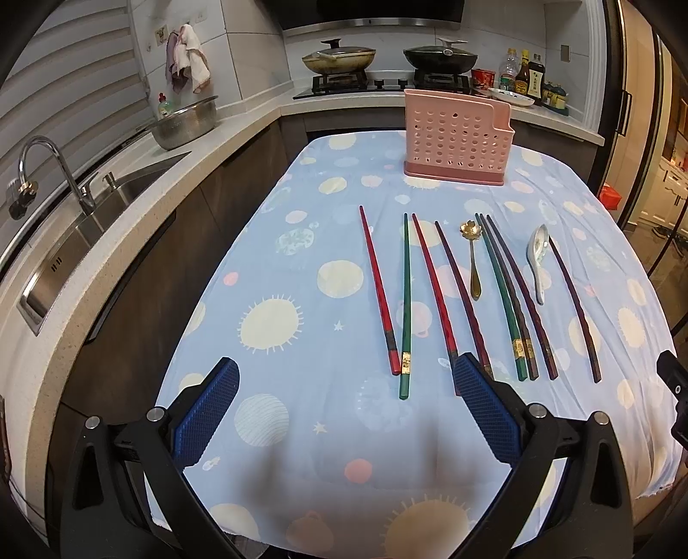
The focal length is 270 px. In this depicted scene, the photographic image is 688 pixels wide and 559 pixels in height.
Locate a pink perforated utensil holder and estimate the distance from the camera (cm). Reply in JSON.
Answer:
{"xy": [458, 138], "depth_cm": 34.6}

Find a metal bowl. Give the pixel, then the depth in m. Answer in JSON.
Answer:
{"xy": [184, 123], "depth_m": 0.610}

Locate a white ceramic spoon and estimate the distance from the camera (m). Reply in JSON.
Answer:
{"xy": [536, 252], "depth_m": 0.270}

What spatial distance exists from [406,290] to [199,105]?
83.7 centimetres

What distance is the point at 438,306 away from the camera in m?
0.243

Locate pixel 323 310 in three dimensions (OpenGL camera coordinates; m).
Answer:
(-0.021, -0.030, -0.256)

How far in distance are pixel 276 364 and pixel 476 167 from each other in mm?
415

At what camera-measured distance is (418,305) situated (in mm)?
248

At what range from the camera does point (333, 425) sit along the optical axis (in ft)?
0.596

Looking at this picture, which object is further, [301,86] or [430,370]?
[301,86]

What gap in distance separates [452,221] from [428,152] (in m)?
0.142

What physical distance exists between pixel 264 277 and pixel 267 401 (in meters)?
0.144

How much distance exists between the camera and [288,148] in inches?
36.35

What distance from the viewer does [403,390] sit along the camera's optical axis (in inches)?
7.51

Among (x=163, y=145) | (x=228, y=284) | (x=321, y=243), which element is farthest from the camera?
(x=163, y=145)

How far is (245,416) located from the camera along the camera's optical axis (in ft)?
0.622

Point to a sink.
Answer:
[85,232]

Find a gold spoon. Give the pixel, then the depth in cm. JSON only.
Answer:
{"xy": [471, 262], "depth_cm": 27.7}

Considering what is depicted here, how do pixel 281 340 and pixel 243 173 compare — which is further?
pixel 243 173

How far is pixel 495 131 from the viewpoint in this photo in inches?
12.63

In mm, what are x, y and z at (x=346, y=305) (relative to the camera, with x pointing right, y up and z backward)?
(2, -26, -257)

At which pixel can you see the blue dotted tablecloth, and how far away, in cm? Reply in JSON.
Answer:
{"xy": [300, 344], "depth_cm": 23.3}

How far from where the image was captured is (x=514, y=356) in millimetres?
197
